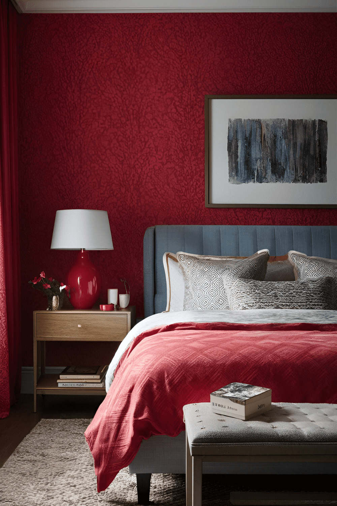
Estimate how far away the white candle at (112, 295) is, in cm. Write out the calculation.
Opposite edges: (113, 288), (113, 304)
Physical size ≈ 11.5 cm
Apparent size = 304 - 288 = 16 px
Focal length ≈ 430 px
Depth = focal length * physical size / apparent size = 430 * 11.5 / 16 = 309.1 cm
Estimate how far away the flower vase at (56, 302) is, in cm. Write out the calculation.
Opposite edges: (54, 293), (54, 310)
Physical size ≈ 12.1 cm
Apparent size = 310 - 293 = 17 px
Depth = focal length * physical size / apparent size = 430 * 12.1 / 17 = 306.1 cm
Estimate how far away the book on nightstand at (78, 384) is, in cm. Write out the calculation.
Opposite edges: (57, 385), (105, 382)
Physical size ≈ 32.0 cm
Apparent size = sqrt((105 - 57)^2 + (385 - 382)^2) = 48 px
Depth = focal length * physical size / apparent size = 430 * 32.0 / 48 = 286.7 cm
